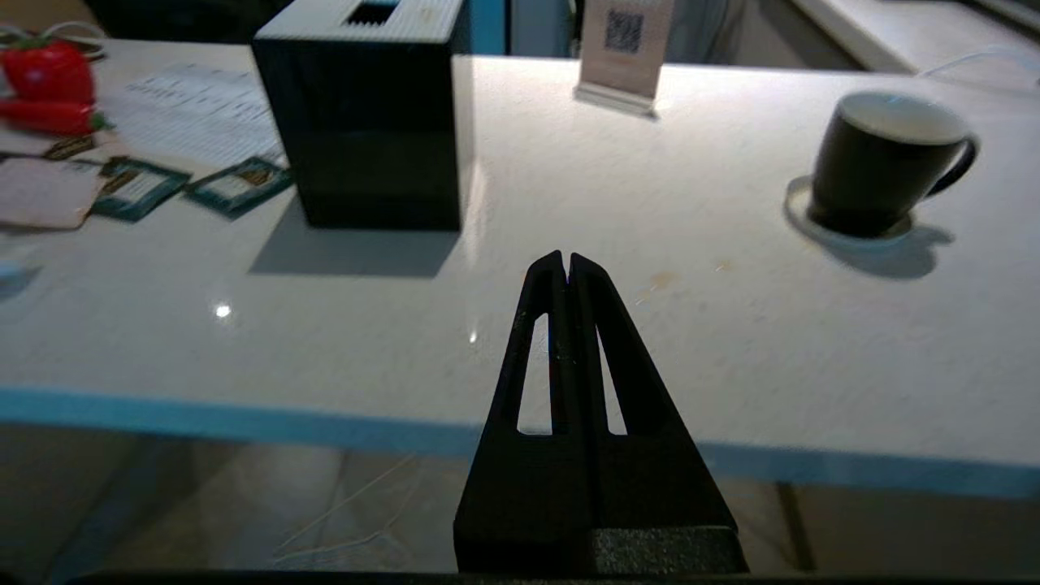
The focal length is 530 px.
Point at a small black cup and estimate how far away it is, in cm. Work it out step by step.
Location: (877, 162)
Edge pixels: (868, 237), (915, 96)
Span in the image = sqrt((915 - 868)^2 + (237 - 96)^2) = 149 px
Physical span: about 11.6 cm
Depth = focal length * physical span / span in the image = 530 * 11.6 / 149 = 41.3 cm
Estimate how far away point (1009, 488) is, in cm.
29.9
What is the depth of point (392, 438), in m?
0.310
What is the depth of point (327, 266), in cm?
39.1
